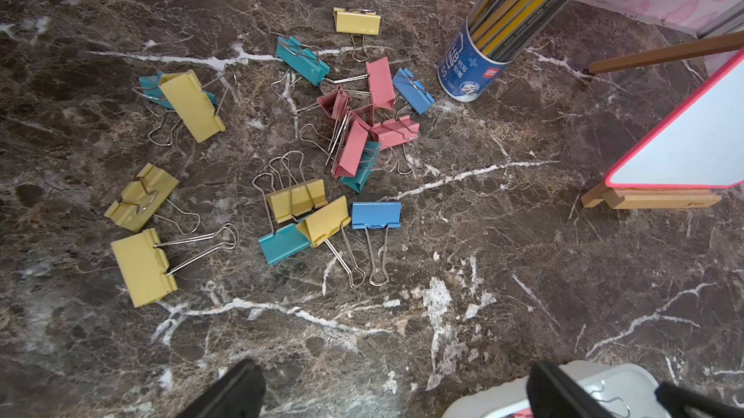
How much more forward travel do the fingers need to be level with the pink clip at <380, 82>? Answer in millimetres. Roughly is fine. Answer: About 284 mm.
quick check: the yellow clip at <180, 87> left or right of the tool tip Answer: That's left.
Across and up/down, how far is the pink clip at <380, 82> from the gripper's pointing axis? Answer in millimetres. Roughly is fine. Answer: The in-plane displacement from the gripper axis to the pink clip at <380, 82> amounts to 16 mm left and 68 mm up.
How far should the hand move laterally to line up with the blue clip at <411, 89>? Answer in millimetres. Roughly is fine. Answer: Best guess: 19 mm right.
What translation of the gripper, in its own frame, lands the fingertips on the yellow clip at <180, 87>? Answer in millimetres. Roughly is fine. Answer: The TCP reaches the yellow clip at <180, 87> after a tool-frame translation of 170 mm left, 71 mm up and 182 mm forward.
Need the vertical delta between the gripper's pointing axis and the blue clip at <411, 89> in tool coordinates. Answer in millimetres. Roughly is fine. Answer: I'd say 60 mm up.
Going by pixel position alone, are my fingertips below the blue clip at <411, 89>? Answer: Yes.
